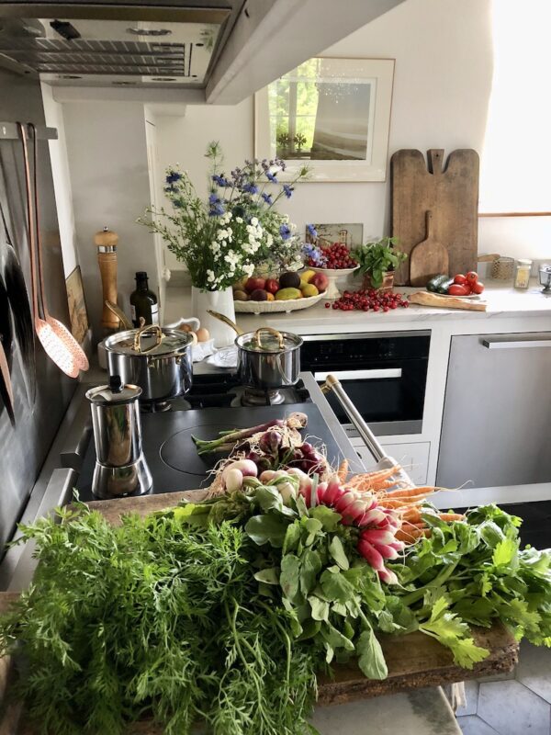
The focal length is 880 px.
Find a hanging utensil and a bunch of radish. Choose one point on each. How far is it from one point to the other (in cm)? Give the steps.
Hanging utensil: at (41, 324), depth ≈ 153.2 cm
Bunch of radish: at (364, 520), depth ≈ 122.4 cm
Difference across the image ≈ 60.6 cm
Depth difference = 153.2 − 122.4 = 30.8 cm
Distance = √(difference across the image² + depth difference²) = √(60.6² + 30.8²) = 68.0 cm
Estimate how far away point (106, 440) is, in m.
1.466
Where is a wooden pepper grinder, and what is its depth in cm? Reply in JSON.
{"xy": [107, 274], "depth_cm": 220.5}
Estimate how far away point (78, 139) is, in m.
2.190
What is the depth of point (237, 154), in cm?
284.5
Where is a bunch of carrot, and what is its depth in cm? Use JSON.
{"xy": [397, 499], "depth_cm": 137.0}
